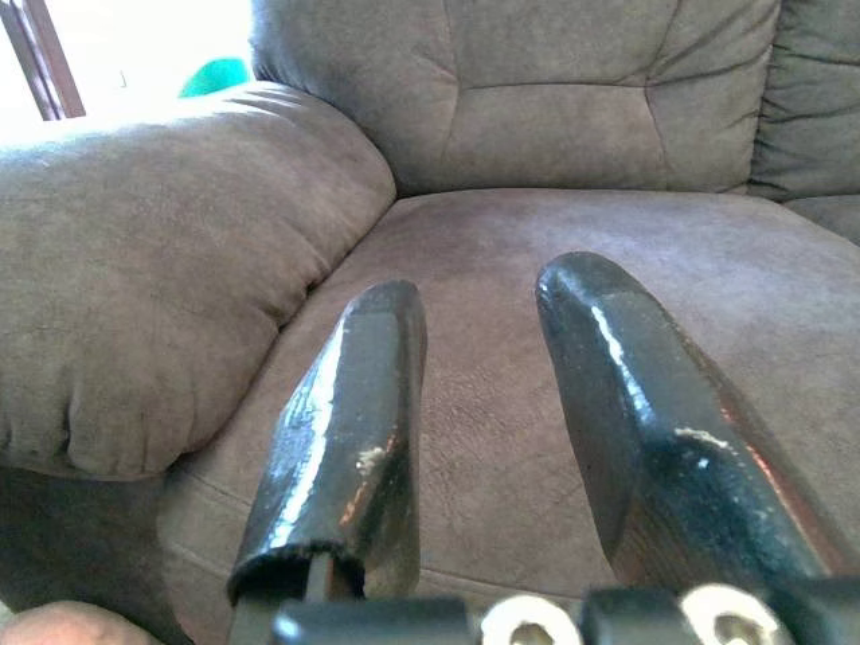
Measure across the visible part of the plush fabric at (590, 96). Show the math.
Actual span ≈ 53.2 cm
Endpoints: (320, 96), (759, 96)
Apparent span = 759 - 320 = 439 px
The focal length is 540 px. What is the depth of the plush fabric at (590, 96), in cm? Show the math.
Distance = focal length × actual span / apparent span = 540 × 53.2 / 439 = 65.4 cm
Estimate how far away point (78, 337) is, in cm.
25.6
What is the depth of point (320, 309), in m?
0.41
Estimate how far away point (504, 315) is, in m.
0.37
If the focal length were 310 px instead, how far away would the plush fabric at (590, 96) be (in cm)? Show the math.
Distance = focal length × actual span / apparent span = 310 × 53.2 / 439 = 37.6 cm
